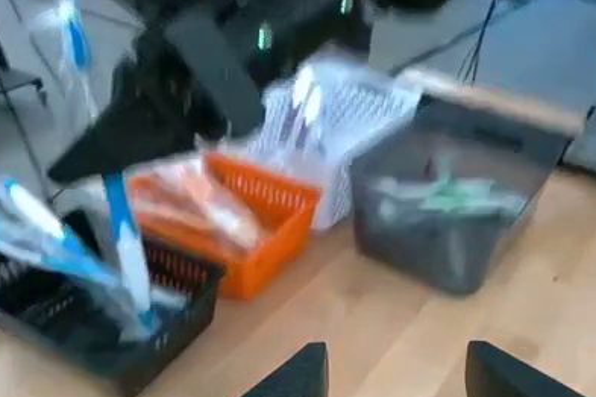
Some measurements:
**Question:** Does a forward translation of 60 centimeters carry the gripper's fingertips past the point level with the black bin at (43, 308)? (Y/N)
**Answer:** Y

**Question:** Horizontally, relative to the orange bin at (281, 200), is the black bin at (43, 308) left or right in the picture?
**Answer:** left

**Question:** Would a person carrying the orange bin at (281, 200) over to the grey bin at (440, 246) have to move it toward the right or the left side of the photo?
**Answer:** right

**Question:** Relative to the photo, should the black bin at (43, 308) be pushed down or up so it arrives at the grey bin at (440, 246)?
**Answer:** up

